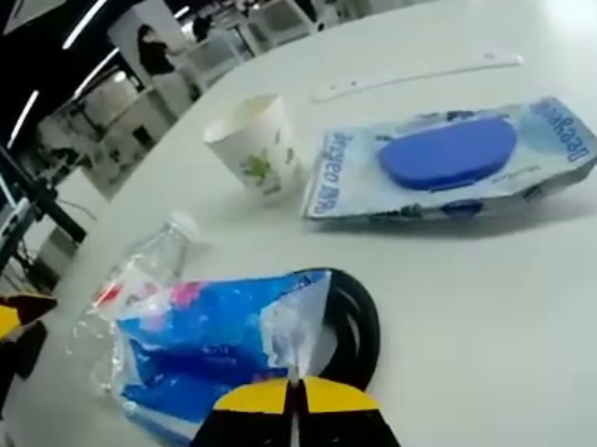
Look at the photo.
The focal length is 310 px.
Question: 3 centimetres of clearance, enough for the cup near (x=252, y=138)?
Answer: No.

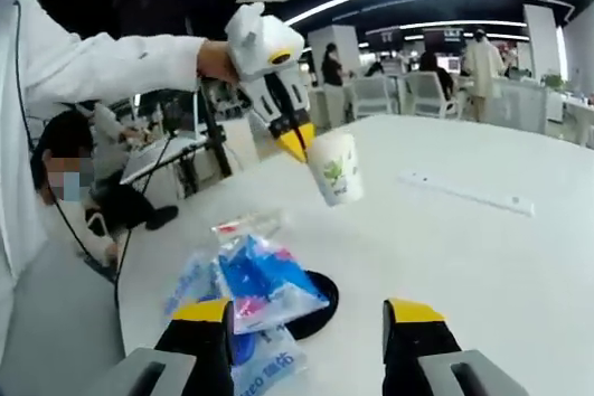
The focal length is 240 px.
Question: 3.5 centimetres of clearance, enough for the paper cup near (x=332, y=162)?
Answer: No.

